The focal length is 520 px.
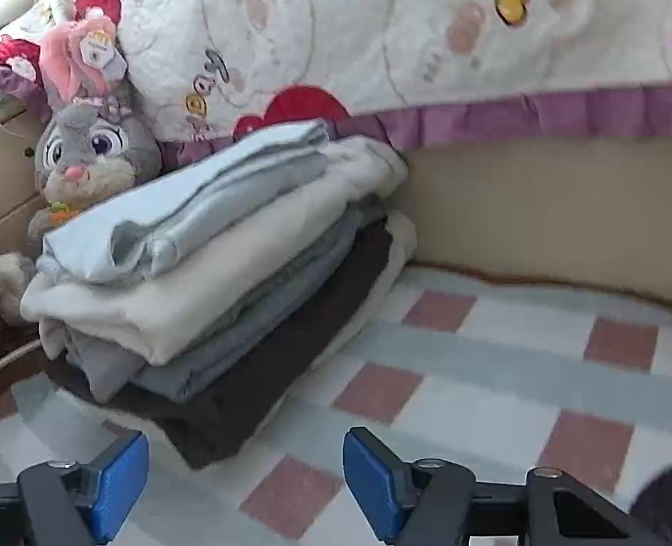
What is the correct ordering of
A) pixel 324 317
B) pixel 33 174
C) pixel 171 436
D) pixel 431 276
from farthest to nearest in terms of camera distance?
pixel 33 174 > pixel 431 276 > pixel 324 317 > pixel 171 436

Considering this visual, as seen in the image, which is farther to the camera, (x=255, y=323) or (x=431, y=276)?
(x=431, y=276)

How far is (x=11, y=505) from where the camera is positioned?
0.237ft

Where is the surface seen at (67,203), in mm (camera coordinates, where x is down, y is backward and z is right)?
(-110, -727, -395)

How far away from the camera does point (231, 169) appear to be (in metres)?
0.460

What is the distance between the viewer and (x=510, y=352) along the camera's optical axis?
510 mm

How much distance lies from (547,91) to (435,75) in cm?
11.1

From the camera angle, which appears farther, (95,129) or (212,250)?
(95,129)

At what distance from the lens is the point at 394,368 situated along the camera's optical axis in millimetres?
539

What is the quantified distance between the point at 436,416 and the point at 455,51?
0.332 metres

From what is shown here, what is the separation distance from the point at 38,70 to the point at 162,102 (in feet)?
0.890

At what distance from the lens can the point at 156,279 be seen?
402 mm

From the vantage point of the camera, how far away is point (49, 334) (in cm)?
47.2

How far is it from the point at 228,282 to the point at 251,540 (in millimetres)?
214

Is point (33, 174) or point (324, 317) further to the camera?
point (33, 174)

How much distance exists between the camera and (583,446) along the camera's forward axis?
39.1 cm

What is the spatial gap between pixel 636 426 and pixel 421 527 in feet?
1.336

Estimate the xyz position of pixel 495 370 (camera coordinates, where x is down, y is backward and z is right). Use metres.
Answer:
(0.090, -0.496, 0.155)

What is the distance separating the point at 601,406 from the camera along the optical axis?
41.9 centimetres

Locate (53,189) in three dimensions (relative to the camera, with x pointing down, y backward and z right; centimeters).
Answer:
(-13.3, -72.2, -41.6)

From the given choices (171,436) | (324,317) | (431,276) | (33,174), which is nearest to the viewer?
(171,436)

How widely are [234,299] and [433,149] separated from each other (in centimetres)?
26.8

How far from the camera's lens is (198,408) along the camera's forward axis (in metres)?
0.409
